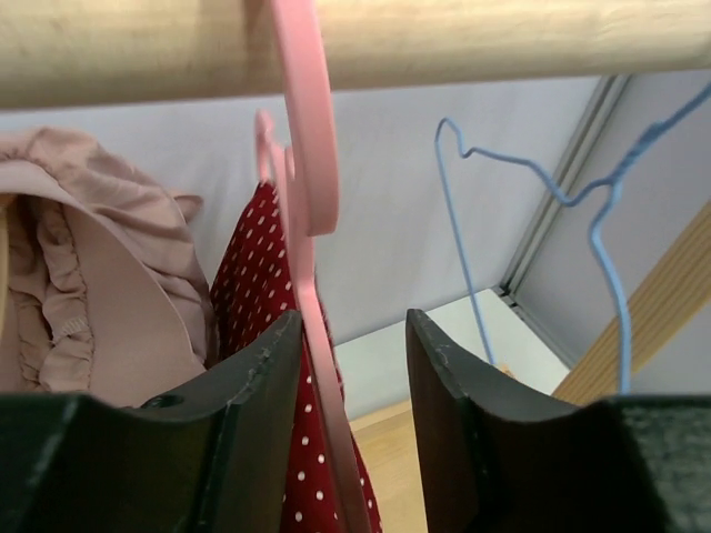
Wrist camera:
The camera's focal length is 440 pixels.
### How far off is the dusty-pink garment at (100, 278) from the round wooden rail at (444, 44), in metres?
The distance from the round wooden rail at (444, 44) to the dusty-pink garment at (100, 278) is 0.165m.

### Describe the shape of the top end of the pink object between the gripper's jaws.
A curved hook

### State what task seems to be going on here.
The gripper seems to be handling a hanger on a clothes rail.

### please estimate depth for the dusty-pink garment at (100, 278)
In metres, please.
The scene depth at the dusty-pink garment at (100, 278) is 0.185m.

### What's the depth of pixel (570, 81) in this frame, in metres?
From the look of it, pixel (570, 81) is 0.588m from the camera.

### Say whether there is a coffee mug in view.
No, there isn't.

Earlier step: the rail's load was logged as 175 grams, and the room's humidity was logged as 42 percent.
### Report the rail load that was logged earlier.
175 grams

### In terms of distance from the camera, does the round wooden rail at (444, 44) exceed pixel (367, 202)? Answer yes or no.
no

